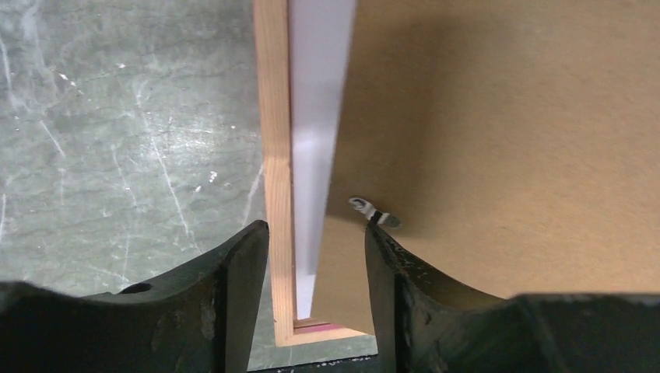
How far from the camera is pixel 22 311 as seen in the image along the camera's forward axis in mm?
34

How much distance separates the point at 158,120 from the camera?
177 mm

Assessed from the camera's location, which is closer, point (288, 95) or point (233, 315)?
point (233, 315)

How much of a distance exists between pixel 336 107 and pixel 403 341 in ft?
0.476

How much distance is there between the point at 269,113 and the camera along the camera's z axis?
6.64 inches

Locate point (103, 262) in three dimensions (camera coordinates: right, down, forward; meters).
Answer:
(-0.148, 0.048, 0.218)

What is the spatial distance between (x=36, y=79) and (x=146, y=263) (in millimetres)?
123

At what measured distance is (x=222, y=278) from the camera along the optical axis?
0.085 metres

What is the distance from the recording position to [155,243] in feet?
0.714

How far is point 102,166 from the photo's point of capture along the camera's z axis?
0.184 meters

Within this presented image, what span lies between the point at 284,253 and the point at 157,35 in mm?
143

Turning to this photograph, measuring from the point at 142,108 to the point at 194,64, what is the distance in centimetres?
3.6

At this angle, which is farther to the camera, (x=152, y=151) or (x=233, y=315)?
(x=152, y=151)

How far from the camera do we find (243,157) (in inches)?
7.78

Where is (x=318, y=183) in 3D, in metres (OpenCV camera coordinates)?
(-0.007, -0.004, 0.217)

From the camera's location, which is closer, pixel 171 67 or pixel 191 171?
pixel 171 67

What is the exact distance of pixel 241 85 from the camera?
0.176 meters

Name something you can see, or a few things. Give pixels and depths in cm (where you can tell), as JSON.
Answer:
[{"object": "white photo strip", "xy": [315, 116], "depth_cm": 19.3}, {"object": "metal turn clip", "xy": [374, 212]}]
